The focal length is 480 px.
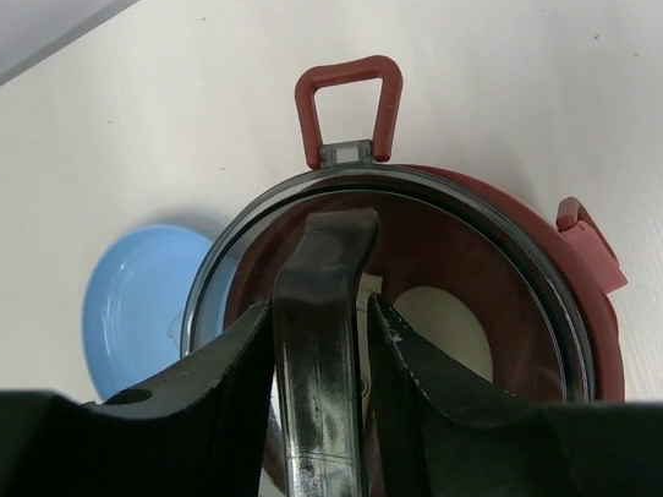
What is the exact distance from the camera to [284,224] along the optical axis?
0.182m

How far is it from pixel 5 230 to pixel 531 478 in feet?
1.948

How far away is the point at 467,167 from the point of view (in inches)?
12.29

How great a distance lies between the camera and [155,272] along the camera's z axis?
0.416 metres

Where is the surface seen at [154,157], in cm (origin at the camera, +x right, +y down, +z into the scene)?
(-15.4, -8.0, 41.6)

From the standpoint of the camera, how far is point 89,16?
1.440 feet

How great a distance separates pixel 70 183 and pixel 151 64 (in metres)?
0.145

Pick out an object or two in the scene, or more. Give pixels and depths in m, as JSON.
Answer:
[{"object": "dark arched handle", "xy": [330, 257], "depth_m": 0.124}]

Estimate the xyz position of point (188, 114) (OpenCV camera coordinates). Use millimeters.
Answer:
(-119, -112, 397)

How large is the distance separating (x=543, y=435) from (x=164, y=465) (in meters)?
0.039

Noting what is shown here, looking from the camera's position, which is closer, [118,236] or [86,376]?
[118,236]

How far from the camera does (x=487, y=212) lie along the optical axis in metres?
0.161

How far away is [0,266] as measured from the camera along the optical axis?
0.514 meters

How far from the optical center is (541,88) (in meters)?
0.291

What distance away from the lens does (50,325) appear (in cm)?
48.8

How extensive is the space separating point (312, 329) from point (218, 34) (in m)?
0.341

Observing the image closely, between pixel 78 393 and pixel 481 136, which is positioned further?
pixel 78 393

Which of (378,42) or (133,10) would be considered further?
(133,10)
